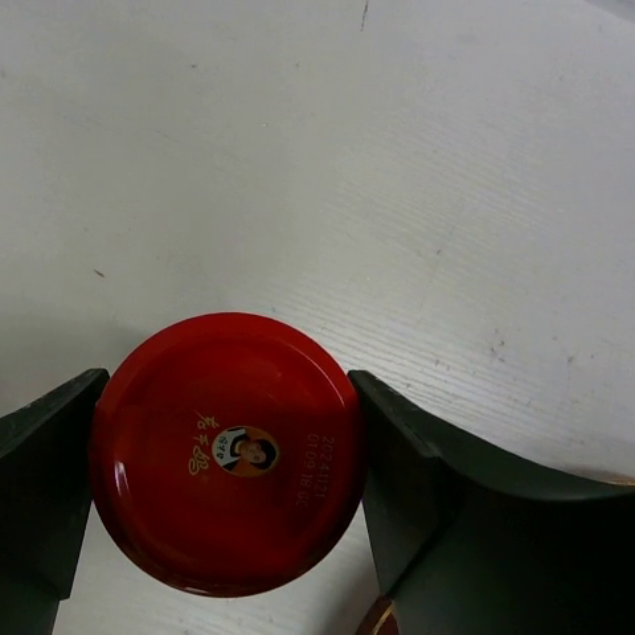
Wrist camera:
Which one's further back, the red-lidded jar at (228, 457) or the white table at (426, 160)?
white table
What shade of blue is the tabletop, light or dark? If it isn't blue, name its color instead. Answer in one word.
White
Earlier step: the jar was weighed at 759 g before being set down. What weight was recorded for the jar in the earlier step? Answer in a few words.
759 g
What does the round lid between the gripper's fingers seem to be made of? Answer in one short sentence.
It seems to be made of painted metal.
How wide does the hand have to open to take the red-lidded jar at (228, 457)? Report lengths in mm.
63
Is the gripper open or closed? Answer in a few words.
Partly open, around the lid
